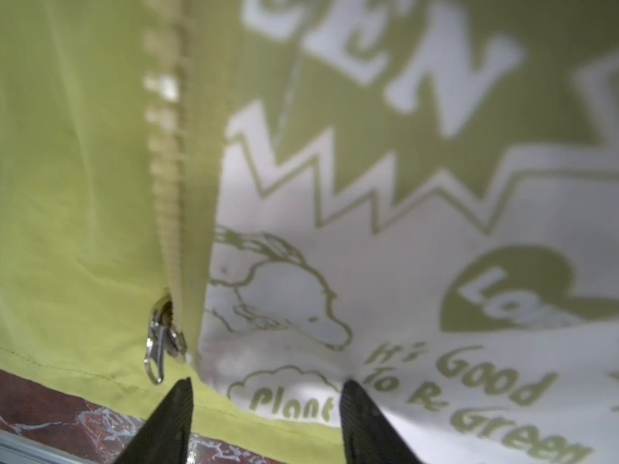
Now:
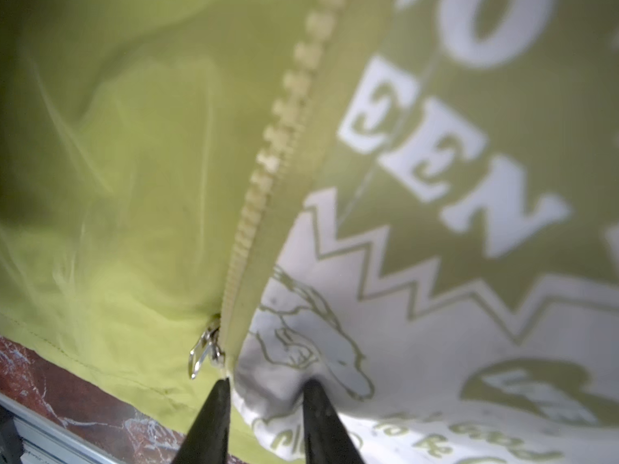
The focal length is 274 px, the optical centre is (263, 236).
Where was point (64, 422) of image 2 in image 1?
[17, 428]
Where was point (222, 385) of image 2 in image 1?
on the gripper
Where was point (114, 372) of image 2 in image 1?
[51, 362]
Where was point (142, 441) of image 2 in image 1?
[100, 434]
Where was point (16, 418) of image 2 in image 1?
out of view
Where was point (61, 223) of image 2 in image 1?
out of view
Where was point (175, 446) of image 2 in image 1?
[135, 433]
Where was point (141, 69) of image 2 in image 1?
out of view
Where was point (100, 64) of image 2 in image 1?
out of view
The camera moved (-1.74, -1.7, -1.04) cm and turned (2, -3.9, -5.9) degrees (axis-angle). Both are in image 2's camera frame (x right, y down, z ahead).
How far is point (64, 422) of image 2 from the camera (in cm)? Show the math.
Match in image 1: (17, 428)
Lens distortion: small, but non-square pixels can throw off triangulation
Depth ≈ 19.3 cm
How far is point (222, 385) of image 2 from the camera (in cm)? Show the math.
Match in image 1: it moves with the camera, so can't triangulate
Depth ≈ 8.7 cm
